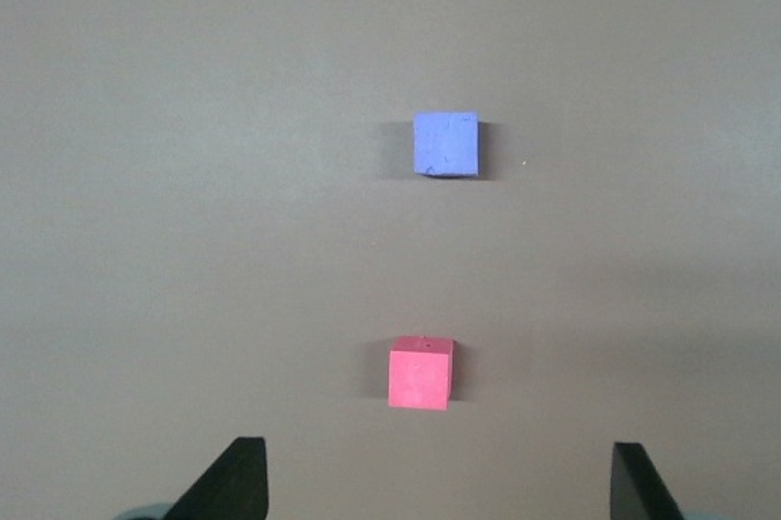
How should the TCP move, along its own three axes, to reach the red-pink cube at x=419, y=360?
0.05 metres left / 0.08 metres down / 0.42 metres forward
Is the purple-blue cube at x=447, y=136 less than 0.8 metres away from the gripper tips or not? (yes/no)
yes
